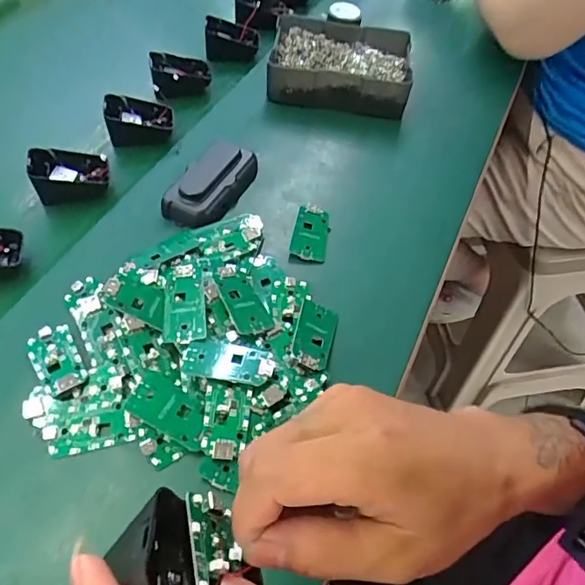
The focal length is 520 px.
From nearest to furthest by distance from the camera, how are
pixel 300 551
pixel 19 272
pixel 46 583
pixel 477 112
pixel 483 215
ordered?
pixel 300 551
pixel 46 583
pixel 19 272
pixel 477 112
pixel 483 215

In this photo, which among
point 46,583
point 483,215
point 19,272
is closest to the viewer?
point 46,583

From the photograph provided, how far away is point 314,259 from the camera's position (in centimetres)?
45.5

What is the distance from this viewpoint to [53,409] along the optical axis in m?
0.353

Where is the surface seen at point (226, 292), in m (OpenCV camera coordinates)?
(-0.051, 0.000, 0.401)

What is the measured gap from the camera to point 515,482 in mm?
228

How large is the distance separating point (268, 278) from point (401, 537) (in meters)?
0.266

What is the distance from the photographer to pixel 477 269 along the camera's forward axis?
3.234 ft

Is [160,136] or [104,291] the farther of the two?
[160,136]

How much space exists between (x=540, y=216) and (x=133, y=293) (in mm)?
626

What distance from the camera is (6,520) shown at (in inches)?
12.44

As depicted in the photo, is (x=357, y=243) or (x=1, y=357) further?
(x=357, y=243)

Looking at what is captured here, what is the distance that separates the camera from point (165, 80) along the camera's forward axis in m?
0.573

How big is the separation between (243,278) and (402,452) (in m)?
0.252

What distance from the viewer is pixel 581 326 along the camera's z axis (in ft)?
3.869

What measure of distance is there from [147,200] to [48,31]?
0.506 m

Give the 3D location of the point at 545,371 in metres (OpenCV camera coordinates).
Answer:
(0.516, 0.162, 1.058)

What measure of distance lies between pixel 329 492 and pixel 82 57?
87.5cm

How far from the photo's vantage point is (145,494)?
1.084 feet

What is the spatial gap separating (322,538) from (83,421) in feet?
0.714

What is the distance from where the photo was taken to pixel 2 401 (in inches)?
14.06

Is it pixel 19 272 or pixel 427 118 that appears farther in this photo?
pixel 427 118

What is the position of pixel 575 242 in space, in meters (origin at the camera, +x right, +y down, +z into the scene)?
(0.438, -0.077, 0.802)
